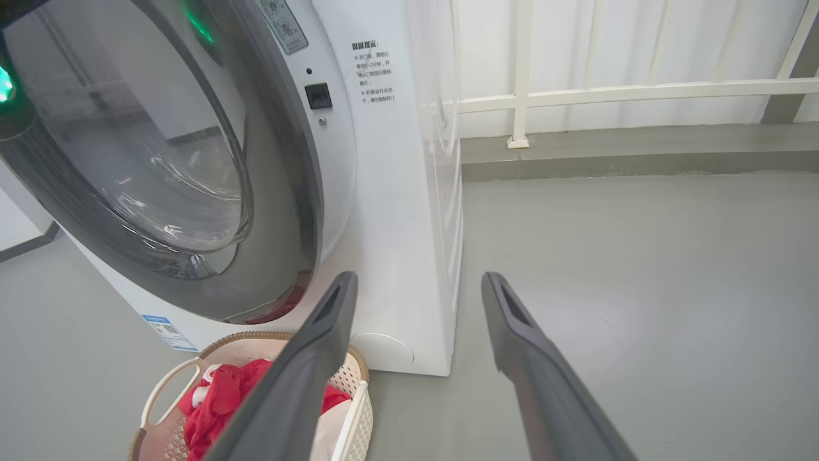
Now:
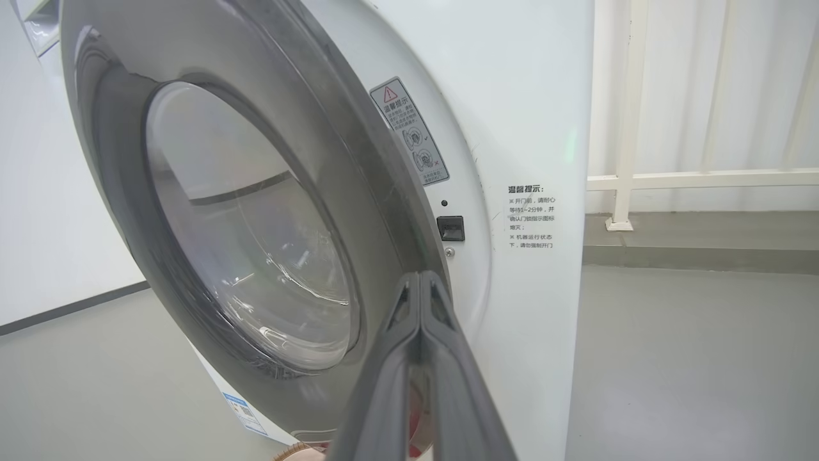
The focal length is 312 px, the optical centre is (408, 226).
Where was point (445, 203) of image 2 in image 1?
[310, 71]
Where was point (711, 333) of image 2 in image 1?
[581, 223]
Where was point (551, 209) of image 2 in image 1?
[387, 62]
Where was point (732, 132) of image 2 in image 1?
[611, 52]
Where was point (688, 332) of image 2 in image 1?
[564, 223]
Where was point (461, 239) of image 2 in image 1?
[328, 106]
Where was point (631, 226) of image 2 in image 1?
[527, 143]
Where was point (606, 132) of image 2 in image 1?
[507, 54]
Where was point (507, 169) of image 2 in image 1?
[348, 27]
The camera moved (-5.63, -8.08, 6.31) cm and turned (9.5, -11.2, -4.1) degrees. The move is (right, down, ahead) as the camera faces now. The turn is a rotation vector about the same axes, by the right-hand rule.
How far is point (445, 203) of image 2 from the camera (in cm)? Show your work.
Same point in image 1: (310, 71)
Lens distortion: small
Corrected for the turn = (310, 71) rotated by (-9.5, 11.2, 4.1) degrees = (386, 132)
Disparity in y = 132 - 203 = -71 px
Pixels from centre = 132 - 226 = -94 px
Depth = (focal length * move down - pixels from centre * move ahead) / disparity = (312 * (-8.08) - (-94) * 6.31) / (-71) = (-2520.96 - (-593.14)) / (-71) = -1927.82 / (-71) = 27.2 cm
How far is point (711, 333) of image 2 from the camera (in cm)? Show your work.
Same point in image 1: (581, 223)
Lens distortion: too large to triangulate
Estimated depth: about 67.2 cm
